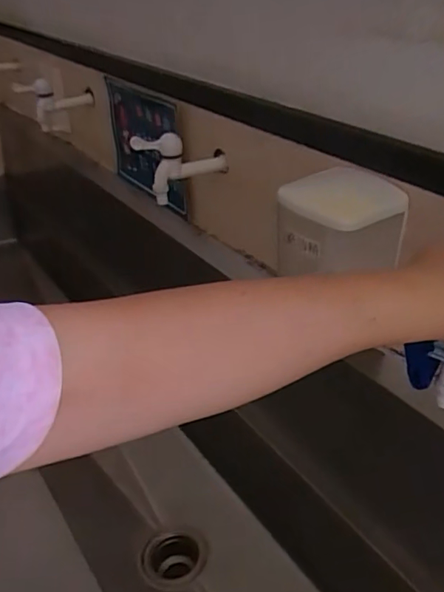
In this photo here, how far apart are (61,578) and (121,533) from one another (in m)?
0.295

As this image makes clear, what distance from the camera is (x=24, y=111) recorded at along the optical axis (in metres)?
1.476

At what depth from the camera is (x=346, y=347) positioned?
1.002 ft

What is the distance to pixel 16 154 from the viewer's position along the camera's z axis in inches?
63.54

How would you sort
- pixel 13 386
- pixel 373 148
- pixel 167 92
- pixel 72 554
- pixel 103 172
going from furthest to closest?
pixel 103 172 > pixel 167 92 > pixel 72 554 > pixel 373 148 > pixel 13 386

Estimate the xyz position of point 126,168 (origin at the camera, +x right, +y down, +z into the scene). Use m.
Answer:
(-0.186, -0.254, 1.061)

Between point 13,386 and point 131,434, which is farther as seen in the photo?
point 131,434

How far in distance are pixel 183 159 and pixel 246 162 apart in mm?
90

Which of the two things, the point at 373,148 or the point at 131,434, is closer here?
the point at 131,434

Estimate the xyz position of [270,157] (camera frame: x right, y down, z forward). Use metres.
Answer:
(0.067, -0.189, 0.701)

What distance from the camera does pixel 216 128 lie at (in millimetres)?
760

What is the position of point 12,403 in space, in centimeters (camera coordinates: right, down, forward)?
(-9.9, 5.2, 25.6)

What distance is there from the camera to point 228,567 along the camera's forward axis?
33.05 inches

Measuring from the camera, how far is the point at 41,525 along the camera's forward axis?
0.679 metres

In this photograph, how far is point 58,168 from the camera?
159.5 centimetres

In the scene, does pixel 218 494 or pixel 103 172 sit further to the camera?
pixel 103 172

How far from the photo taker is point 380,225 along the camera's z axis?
495 millimetres

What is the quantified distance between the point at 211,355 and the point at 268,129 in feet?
1.507

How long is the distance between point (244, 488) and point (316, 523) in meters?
0.144

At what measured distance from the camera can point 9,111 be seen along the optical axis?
1.498 m

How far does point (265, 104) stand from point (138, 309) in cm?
44.3

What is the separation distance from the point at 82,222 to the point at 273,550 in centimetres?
114.2

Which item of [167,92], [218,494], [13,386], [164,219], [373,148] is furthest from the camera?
[164,219]
